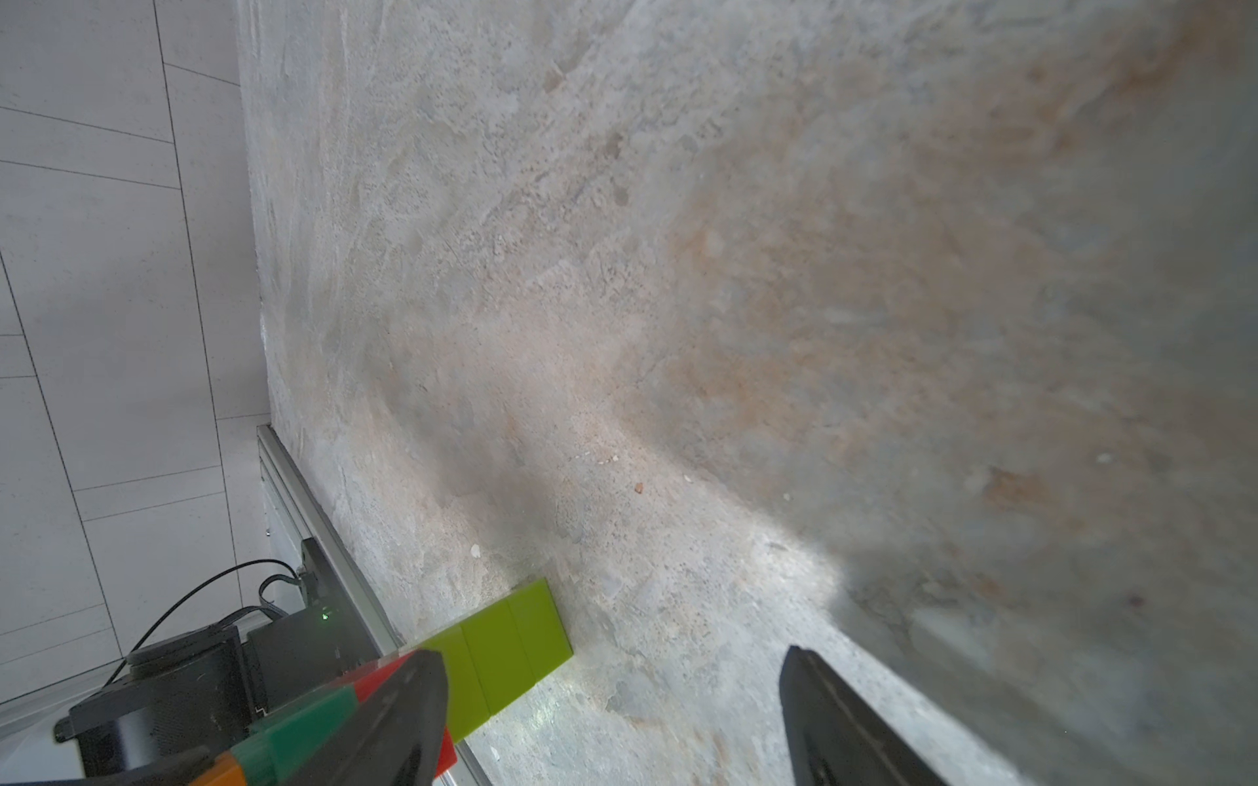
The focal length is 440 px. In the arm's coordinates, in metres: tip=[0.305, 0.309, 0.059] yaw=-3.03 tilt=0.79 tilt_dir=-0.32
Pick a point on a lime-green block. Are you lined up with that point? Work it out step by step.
Lime-green block: pixel (534, 612)
Spot straight below the gripper: (717, 584)
Gap right in the picture ≈ -0.075 m
Gap up in the picture ≈ -0.036 m
Picture right, in the arm's axes = (cos(yaw), sin(yaw)) = (cos(-3.03), sin(-3.03)) = (-0.994, -0.111)
Picture up, in the arm's axes = (-sin(yaw), cos(yaw)) = (0.111, -0.994)
Move = gap right * picture right + gap up * picture up = -0.075 * (-0.994, -0.111) + (-0.036) * (0.111, -0.994) = (0.071, 0.044) m
New position = tip + move = (0.305, 0.309) + (0.071, 0.044) = (0.376, 0.353) m
Length of the move = sqrt(0.071^2 + 0.044^2) = 0.084 m
Lined up (within 0.02 m)? 0.084 >= 0.02, so no
